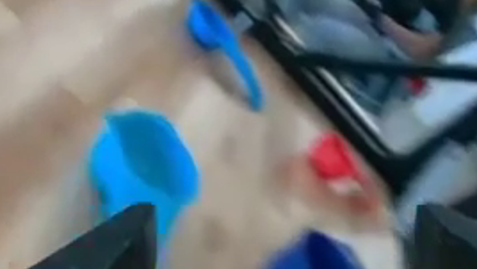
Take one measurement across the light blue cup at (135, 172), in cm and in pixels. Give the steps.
Actual size ≈ 6.5 cm
Opposite edges: (92, 148), (189, 202)
Apparent size = √((189 − 92)² + (202 − 148)²) = 111 px
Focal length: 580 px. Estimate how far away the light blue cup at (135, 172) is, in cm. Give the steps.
Distance from the camera = focal length × actual size / apparent size = 580 × 6.5 / 111 = 34.0 cm
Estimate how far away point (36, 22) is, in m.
0.40
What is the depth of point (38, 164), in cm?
31.7
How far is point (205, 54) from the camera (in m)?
0.60
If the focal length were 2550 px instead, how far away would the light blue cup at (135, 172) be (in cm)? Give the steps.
Distance from the camera = focal length × actual size / apparent size = 2550 × 6.5 / 111 = 149.3 cm
